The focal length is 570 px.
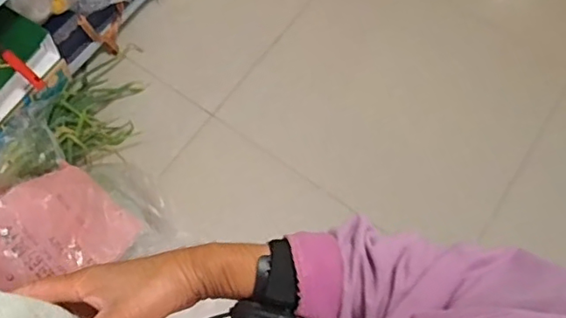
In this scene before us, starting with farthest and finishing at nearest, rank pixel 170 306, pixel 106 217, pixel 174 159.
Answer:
pixel 174 159 → pixel 106 217 → pixel 170 306

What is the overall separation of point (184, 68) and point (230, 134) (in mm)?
250

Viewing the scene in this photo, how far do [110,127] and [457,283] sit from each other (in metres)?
1.309

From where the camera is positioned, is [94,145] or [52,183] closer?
[52,183]

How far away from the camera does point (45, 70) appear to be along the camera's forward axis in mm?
1400

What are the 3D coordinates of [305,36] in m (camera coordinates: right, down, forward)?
(0.063, -0.373, 1.777)

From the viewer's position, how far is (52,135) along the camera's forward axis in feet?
4.307

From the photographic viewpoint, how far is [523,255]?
0.409 m

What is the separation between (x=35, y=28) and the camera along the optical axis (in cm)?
132.0

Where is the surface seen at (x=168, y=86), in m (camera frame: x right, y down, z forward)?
(-0.336, -0.212, 1.647)

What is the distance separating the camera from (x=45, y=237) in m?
1.229

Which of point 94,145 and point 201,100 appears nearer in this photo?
point 94,145

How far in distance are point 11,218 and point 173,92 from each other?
604 mm

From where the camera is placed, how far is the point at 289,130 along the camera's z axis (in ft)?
5.510

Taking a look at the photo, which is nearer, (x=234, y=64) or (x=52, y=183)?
(x=52, y=183)

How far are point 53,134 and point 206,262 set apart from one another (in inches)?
40.96

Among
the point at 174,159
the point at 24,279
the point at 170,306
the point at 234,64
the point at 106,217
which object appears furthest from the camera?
the point at 234,64

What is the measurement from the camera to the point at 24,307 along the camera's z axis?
35.8cm

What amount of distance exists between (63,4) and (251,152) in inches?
25.09

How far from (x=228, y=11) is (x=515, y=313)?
62.68 inches

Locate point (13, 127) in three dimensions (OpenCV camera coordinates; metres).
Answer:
(-0.649, -0.075, 1.322)

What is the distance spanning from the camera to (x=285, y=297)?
1.333 ft

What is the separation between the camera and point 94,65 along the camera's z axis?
1.663 metres
